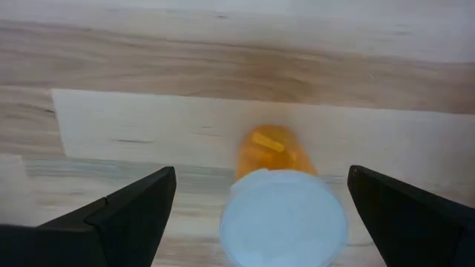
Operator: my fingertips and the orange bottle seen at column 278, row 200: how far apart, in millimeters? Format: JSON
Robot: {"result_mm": 25}
